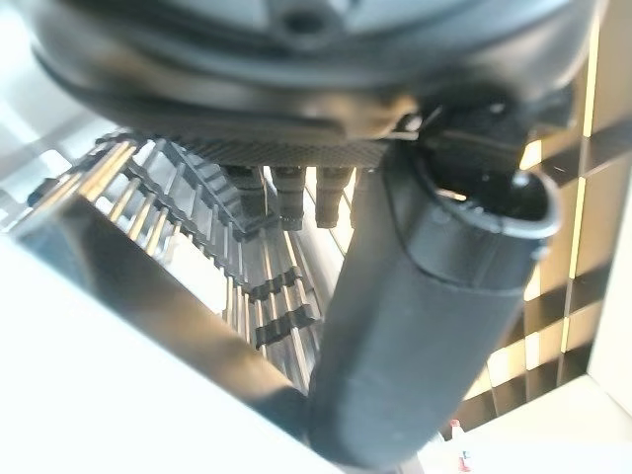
Prompt: How far away does the point at (453,307) sit from the point where this was shot (cm)? Digits only.
Response: 5.6

Prompt: Find the distance between the point at (367,275) and the camera. In cm, please. Digits only.
Response: 6.2

Prompt: What's the depth of the point at (299,436) in this frame (cm)? Digits only.
Response: 9.6

Prompt: Work out how far the point at (254,161) is from the camera's viewpoint. In cm, please. Digits only.
Response: 7.4

Prompt: From the camera's point of view, is the point at (246,114) more than 3 cm away? Return a boolean.
Response: true

Prompt: Length of the straight line joining the point at (453,307) and the point at (246,114) (cm)? Digits only.
Response: 5.2

Prompt: Camera-to-point at (198,434) range (cm)? Digits only.
Response: 6.9

